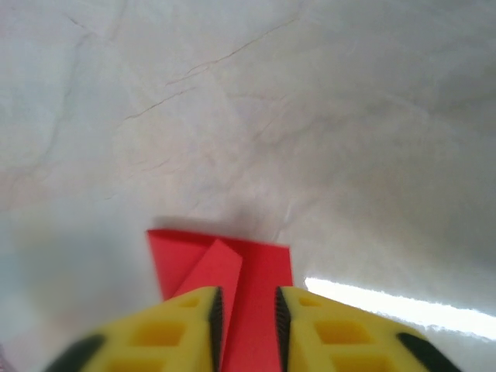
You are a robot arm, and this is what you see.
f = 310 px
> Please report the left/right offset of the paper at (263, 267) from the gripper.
0.7 centimetres right or so.
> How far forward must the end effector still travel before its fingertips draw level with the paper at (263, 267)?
4.2 centimetres or so.
